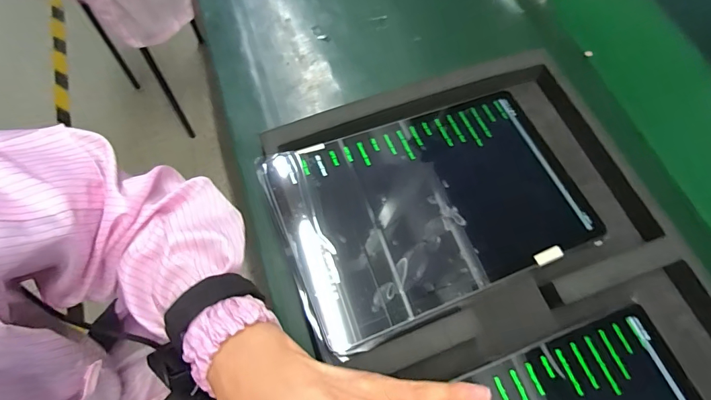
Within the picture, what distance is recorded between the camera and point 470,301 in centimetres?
30.7

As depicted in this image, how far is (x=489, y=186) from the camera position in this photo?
34.5cm

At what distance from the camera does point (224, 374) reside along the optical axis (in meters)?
0.230

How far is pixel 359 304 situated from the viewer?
29.8cm

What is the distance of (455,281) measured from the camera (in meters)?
0.312

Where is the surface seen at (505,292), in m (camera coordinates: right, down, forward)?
(0.117, 0.072, 0.313)

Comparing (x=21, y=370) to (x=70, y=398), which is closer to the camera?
(x=21, y=370)

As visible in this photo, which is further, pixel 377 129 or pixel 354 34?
pixel 354 34

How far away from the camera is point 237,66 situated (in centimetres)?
43.7

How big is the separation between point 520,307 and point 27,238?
33.1cm

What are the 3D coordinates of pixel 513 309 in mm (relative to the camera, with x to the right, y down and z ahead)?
(121, 85, 308)

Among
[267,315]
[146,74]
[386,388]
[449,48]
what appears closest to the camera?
[386,388]

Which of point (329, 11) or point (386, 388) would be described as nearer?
point (386, 388)

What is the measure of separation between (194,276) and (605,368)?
30.2 cm

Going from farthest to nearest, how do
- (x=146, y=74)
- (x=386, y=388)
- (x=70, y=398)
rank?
(x=146, y=74)
(x=70, y=398)
(x=386, y=388)

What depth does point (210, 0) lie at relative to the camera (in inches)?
19.02

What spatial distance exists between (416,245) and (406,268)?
0.069 ft

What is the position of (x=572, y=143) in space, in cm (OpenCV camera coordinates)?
(20.7, -5.4, 38.2)

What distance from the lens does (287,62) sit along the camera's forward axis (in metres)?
0.443

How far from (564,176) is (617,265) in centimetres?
9.0

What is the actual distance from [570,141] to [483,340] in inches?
8.40

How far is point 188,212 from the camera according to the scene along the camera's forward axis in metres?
0.292

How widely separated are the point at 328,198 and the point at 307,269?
62 millimetres
